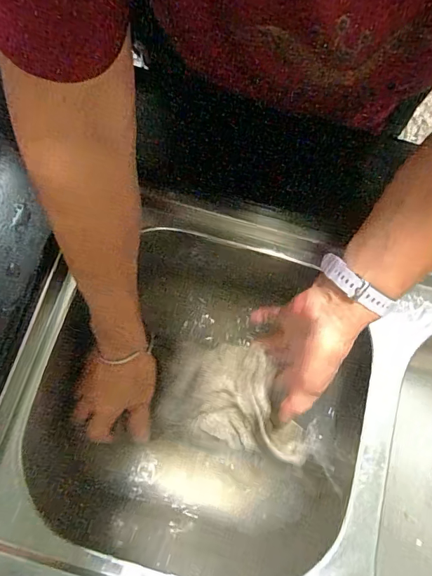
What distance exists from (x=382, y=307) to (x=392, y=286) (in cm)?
2.1

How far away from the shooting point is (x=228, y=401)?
45.0cm

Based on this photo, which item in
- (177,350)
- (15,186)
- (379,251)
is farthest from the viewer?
(15,186)

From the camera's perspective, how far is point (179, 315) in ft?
1.618

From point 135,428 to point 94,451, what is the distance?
52mm

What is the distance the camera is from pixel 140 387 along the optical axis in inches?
16.74

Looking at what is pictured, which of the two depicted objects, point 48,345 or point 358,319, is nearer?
point 358,319

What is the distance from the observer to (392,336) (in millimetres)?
399

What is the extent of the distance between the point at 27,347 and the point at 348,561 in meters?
0.341

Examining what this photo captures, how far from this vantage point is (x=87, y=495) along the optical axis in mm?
412

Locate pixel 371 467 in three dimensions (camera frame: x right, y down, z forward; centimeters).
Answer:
(14.3, 16.5, 35.9)

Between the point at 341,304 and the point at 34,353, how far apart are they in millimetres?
283

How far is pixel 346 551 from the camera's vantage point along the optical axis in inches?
13.41

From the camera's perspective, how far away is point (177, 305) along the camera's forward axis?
0.490m

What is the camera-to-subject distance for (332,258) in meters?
0.350

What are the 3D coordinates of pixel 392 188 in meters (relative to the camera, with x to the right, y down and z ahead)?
(0.145, -0.082, 0.321)

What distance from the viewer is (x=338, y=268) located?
0.338 metres

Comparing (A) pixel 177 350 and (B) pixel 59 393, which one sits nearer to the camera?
(B) pixel 59 393

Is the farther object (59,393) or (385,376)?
(59,393)

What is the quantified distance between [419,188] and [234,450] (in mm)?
342

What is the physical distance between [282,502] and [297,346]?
18.5cm

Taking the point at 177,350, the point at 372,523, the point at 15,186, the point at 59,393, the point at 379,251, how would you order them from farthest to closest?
the point at 15,186, the point at 177,350, the point at 59,393, the point at 372,523, the point at 379,251

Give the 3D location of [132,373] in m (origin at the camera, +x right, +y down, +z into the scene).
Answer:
(-0.092, 0.093, 0.427)
